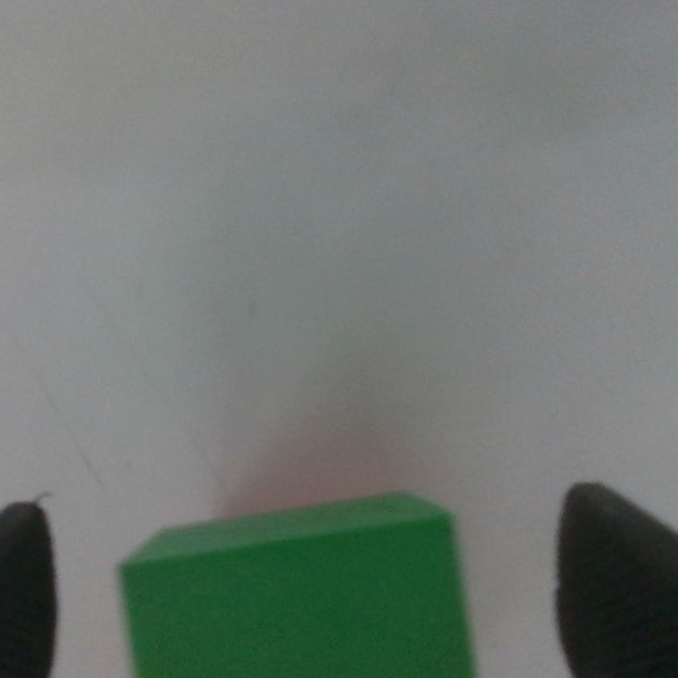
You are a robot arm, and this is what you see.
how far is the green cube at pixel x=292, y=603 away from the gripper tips 0.8 centimetres.
